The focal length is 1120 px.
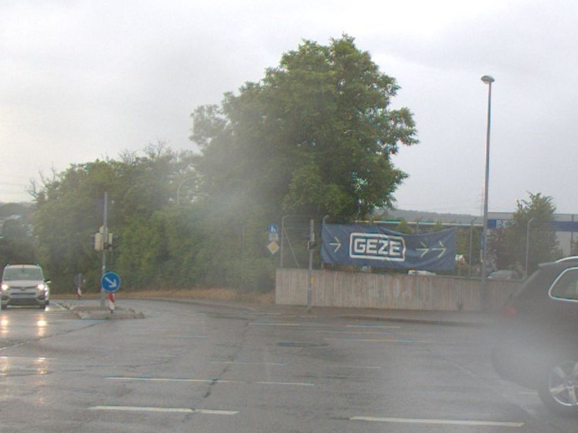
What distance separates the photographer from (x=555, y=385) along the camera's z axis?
11.8 m

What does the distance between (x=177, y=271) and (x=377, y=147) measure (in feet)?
96.6

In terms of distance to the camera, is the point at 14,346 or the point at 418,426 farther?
the point at 14,346

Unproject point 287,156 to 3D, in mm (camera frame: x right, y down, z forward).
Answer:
(-67, -2747, 53707)

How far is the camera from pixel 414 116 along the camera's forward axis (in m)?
50.8

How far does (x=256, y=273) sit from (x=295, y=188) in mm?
5528

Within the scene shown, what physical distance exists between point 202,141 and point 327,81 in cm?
2246

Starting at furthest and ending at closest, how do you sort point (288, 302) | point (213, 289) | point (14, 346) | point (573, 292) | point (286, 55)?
1. point (213, 289)
2. point (286, 55)
3. point (288, 302)
4. point (14, 346)
5. point (573, 292)

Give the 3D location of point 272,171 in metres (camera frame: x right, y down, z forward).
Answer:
(-0.81, -2.08, 54.98)

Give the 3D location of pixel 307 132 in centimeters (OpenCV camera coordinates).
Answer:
(89, -377, 5287)

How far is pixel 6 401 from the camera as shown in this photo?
1327cm

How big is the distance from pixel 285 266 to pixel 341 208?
3.54 m

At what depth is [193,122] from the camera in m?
58.8

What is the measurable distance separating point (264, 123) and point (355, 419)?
1582 inches

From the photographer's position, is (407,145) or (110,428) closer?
(110,428)

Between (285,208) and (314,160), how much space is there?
2.36 metres

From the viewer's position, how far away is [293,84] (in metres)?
53.5

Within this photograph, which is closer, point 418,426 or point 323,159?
point 418,426

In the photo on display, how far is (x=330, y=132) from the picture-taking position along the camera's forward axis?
47.3 meters

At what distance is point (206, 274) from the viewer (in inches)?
2718

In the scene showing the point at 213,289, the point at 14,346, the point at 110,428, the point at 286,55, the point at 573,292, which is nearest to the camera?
the point at 110,428

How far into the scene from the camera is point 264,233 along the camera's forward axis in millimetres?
53191

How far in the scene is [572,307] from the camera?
11963 millimetres
